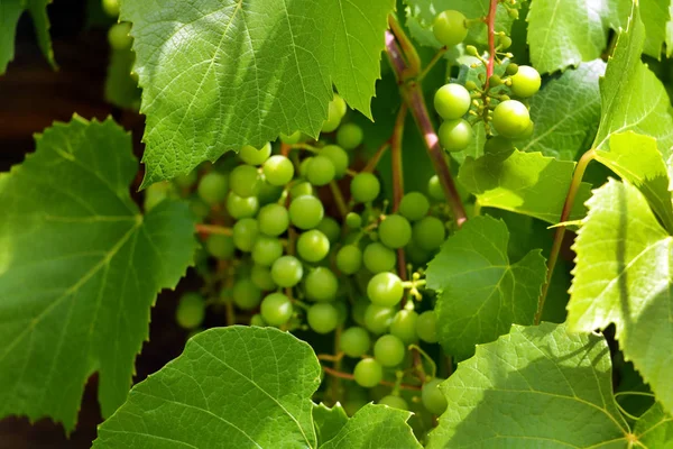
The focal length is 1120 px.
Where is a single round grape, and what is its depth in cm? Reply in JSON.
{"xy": [512, 119], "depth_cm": 36.0}
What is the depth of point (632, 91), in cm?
38.8
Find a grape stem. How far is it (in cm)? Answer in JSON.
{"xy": [562, 228], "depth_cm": 37.5}
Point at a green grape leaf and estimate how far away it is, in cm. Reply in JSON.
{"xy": [482, 286], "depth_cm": 38.5}
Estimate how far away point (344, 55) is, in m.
0.366
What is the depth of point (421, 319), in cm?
40.3
